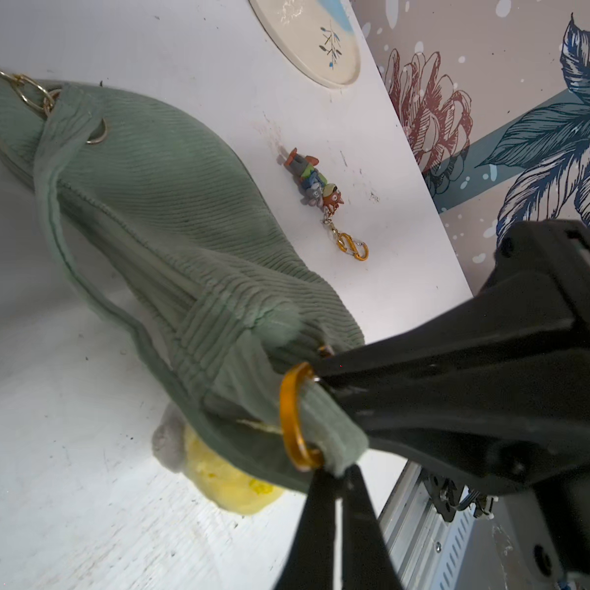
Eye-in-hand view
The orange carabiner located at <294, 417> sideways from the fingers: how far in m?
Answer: left by 0.012
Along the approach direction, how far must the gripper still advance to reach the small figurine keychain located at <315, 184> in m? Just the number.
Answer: 0.316
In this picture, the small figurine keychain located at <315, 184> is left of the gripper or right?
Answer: left
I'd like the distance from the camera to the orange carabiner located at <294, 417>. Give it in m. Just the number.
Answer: 0.084
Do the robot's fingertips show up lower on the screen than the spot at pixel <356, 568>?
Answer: no
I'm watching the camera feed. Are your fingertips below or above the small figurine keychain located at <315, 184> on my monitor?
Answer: below
